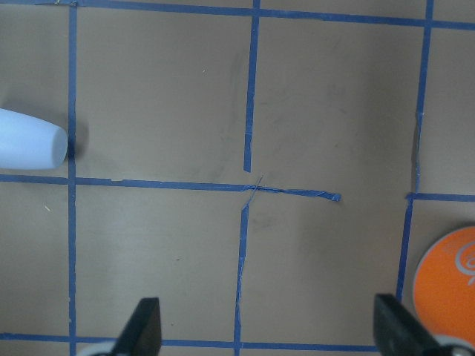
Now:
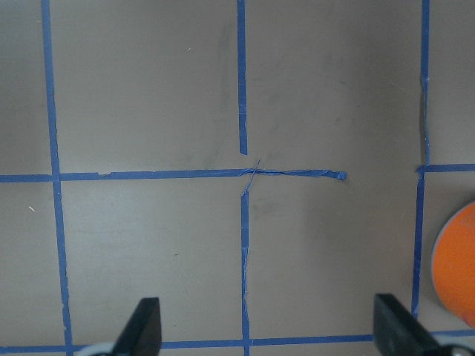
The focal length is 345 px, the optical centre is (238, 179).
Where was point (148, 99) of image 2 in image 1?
[162, 114]
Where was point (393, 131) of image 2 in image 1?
[387, 160]
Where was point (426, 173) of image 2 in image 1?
[414, 201]
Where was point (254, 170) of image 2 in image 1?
[256, 187]
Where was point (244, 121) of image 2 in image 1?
[249, 141]
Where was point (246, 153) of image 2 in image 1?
[249, 170]
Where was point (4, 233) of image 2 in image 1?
[20, 229]
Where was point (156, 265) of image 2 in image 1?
[159, 268]
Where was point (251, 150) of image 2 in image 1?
[254, 168]
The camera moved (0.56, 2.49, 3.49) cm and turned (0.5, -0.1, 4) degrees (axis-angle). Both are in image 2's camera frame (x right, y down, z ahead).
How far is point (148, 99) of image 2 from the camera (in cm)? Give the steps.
Match in image 1: (162, 114)
Lens distortion: small
Corrected for the turn = (162, 114) rotated by (-0.5, 0.1, -4) degrees = (159, 123)
Parallax in y = 123 - 99 = 24 px
Pixels from centre = 123 - 179 = -56 px
Depth = (focal length * move down - pixels from centre * move ahead) / parallax = (345 * 2.49 - (-56) * 3.49) / 24 = (859.05 - (-195.44)) / 24 = 1054.49 / 24 = 43.9 cm
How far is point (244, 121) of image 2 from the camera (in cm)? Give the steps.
Match in image 1: (249, 141)
Lens distortion: small
Corrected for the turn = (249, 141) rotated by (-0.5, 0.1, -4) degrees = (247, 143)
Parallax in y = 143 - 121 = 22 px
Pixels from centre = 143 - 179 = -36 px
Depth = (focal length * move down - pixels from centre * move ahead) / parallax = (345 * 2.49 - (-36) * 3.49) / 22 = (859.05 - (-125.64)) / 22 = 984.69 / 22 = 44.8 cm
